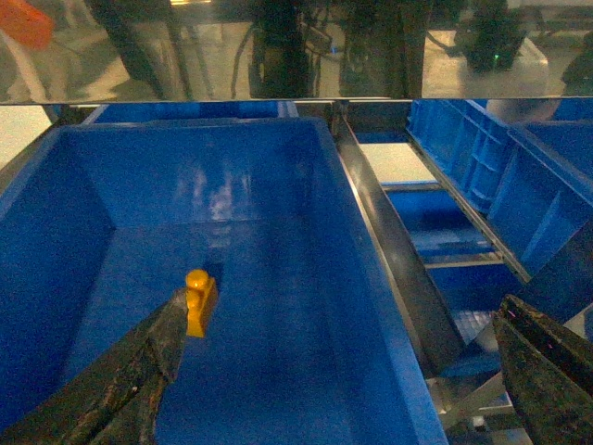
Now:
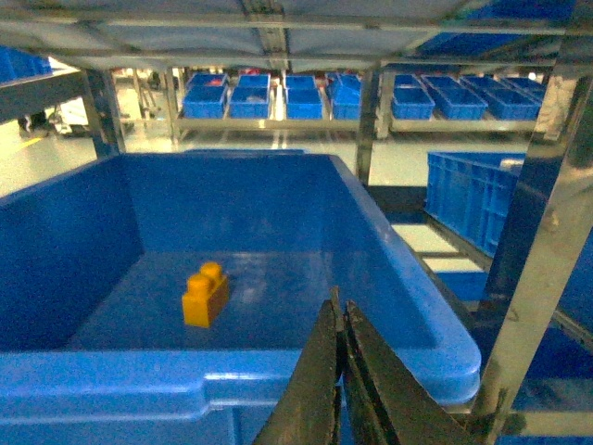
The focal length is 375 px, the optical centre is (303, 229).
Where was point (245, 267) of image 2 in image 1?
[227, 248]
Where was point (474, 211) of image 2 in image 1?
[462, 153]
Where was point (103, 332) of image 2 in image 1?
[97, 349]
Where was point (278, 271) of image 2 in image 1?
[263, 248]
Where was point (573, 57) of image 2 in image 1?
out of view
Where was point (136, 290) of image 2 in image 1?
[119, 286]
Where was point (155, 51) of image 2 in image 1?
out of view
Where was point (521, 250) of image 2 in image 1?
hidden
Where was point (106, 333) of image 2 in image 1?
[100, 350]
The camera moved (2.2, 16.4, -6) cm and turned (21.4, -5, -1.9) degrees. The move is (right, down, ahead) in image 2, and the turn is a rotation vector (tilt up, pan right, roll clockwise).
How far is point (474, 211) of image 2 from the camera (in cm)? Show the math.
Match in image 1: (462, 153)
Lens distortion: small
Corrected for the turn = (462, 153) rotated by (-21.4, 5, 1.9) degrees = (502, 301)
Parallax in y = 301 − 211 = 90 px
Pixels from centre = 301 − 229 = 72 px
Depth = (focal length × move down − pixels from centre × move ahead) / parallax = (375 × 16.4 − 72 × (-6)) / 90 = (6150 − (-432)) / 90 = 6582 / 90 = 73.1 cm
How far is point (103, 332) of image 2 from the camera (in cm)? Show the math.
Match in image 1: (97, 349)
Lens distortion: small
Corrected for the turn = (97, 349) rotated by (-21.4, 5, 1.9) degrees = (93, 514)
Parallax in y = 514 − 332 = 182 px
Pixels from centre = 514 − 229 = 285 px
Depth = (focal length × move down − pixels from centre × move ahead) / parallax = (375 × 16.4 − 285 × (-6)) / 182 = (6150 − (-1710)) / 182 = 7860 / 182 = 43.2 cm
